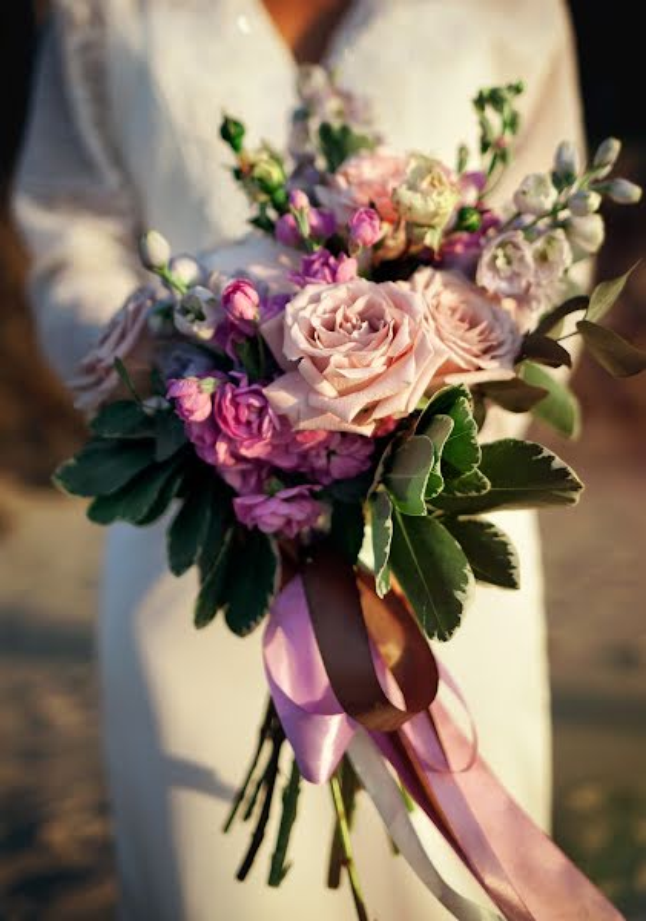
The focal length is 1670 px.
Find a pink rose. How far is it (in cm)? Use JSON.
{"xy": [353, 355], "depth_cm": 78.0}
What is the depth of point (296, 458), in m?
0.830
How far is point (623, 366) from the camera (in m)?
0.839
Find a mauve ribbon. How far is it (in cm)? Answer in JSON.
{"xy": [415, 754], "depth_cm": 89.4}
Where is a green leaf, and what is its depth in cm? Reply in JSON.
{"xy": [517, 479], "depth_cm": 81.8}
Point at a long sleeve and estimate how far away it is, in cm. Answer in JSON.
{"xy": [74, 201], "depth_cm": 120.9}
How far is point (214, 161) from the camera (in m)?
1.144
